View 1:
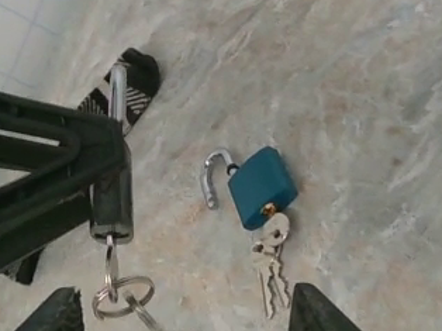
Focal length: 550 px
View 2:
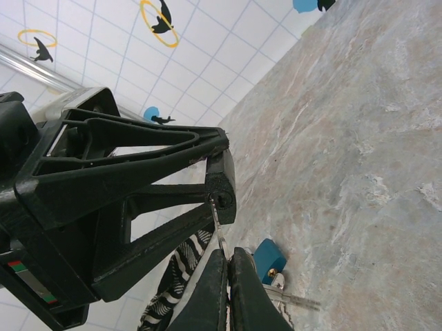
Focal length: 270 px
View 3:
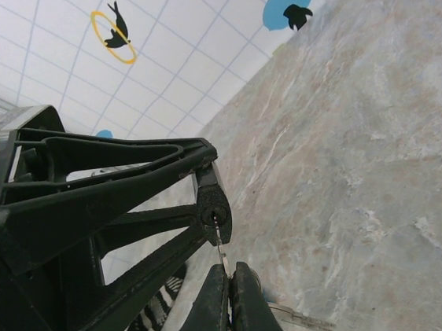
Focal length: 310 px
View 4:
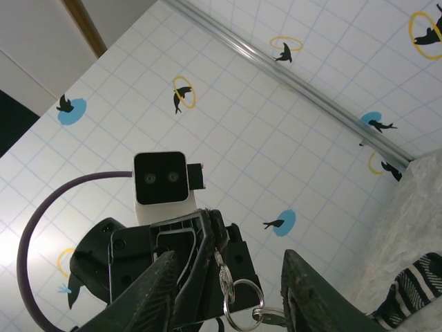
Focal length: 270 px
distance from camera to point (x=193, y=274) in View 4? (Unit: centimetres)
Roughly 14 cm.
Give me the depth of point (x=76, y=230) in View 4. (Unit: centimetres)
Roughly 73 cm.
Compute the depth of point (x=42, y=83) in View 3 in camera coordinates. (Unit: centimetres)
Roughly 68 cm.
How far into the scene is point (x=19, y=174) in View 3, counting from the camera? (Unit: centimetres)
Roughly 10 cm.
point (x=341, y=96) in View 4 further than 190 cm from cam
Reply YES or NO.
NO.
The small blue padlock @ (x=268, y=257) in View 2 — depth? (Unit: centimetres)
Roughly 27 cm.
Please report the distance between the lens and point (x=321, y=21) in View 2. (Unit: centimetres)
Roughly 45 cm.
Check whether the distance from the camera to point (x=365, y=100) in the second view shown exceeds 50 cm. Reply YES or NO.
NO.
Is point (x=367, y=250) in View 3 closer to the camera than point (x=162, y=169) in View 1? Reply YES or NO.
YES.
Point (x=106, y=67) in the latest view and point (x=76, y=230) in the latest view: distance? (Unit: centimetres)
Roughly 50 cm.
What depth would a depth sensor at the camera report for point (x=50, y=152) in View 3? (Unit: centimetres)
Roughly 12 cm.
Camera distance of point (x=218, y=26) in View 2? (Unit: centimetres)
Roughly 56 cm.
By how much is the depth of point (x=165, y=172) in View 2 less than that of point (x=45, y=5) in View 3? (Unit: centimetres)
44 cm.
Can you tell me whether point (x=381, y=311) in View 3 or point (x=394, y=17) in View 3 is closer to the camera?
Point (x=381, y=311) in View 3.
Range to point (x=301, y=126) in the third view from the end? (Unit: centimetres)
Roughly 35 cm.
